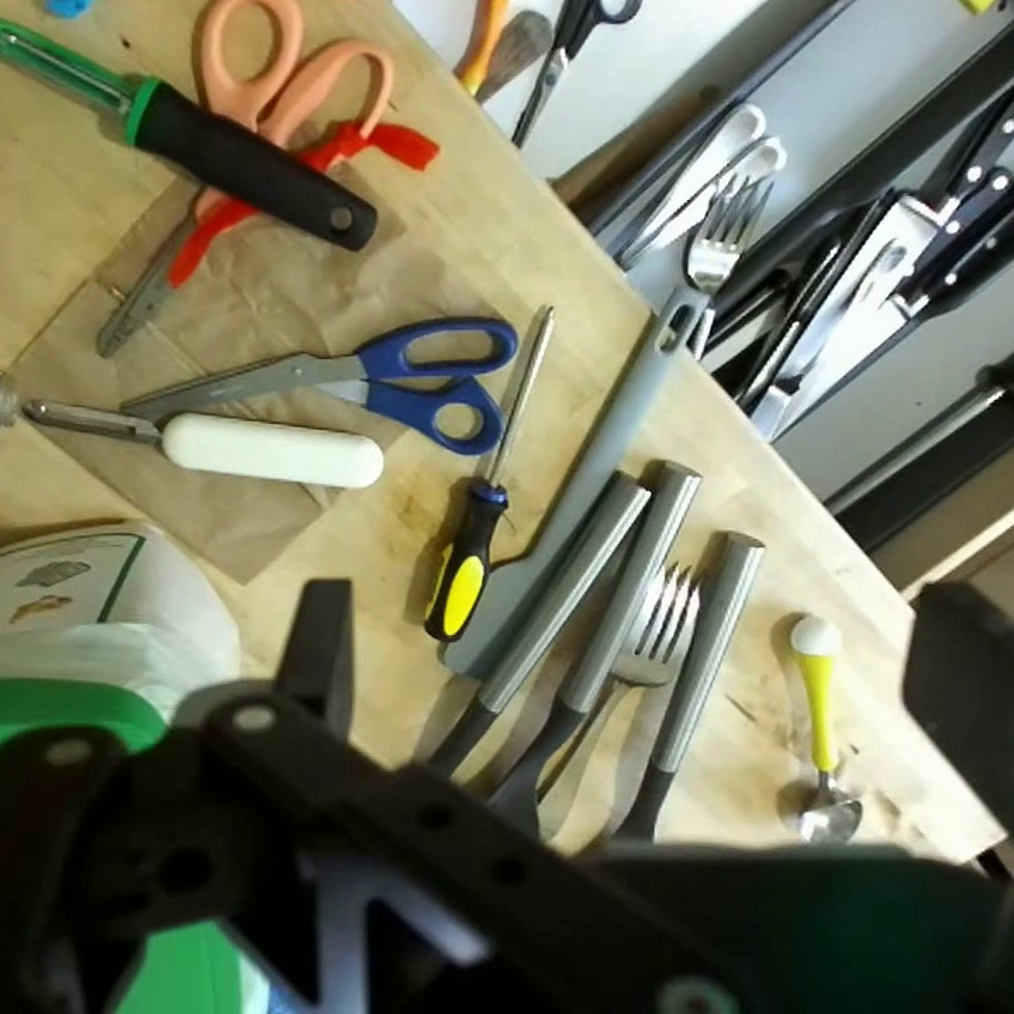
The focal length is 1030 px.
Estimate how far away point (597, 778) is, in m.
0.682
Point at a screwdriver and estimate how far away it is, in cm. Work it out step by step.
Location: (464, 568)
Edges: (443, 641), (540, 310)
Size in the image = √((540 - 443)² + (641 - 310)²) = 345 px
True size ≈ 19.1 cm
Distance = focal length × true size / size in the image = 1030 × 19.1 / 345 = 57.0 cm
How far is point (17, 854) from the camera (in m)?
0.093
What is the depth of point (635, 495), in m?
0.563
